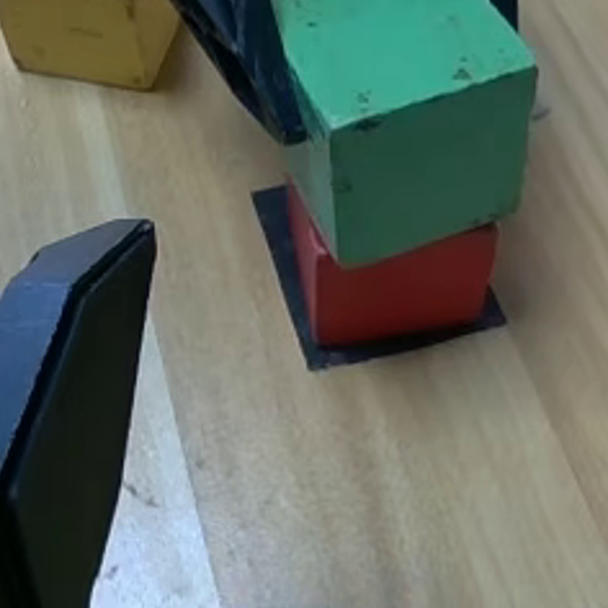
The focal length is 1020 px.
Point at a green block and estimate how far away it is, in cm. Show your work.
Position in the image: (413, 76)
Endpoints: (310, 130), (533, 67)
Size in the image = √((533 - 310)² + (130 - 67)²) = 232 px
Actual size ≈ 4.2 cm
Distance = focal length × actual size / size in the image = 1020 × 4.2 / 232 = 18.5 cm
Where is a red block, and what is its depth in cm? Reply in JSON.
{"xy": [418, 289], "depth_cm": 22.3}
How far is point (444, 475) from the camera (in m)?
0.215
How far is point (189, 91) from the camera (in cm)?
27.5
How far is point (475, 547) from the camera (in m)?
0.206
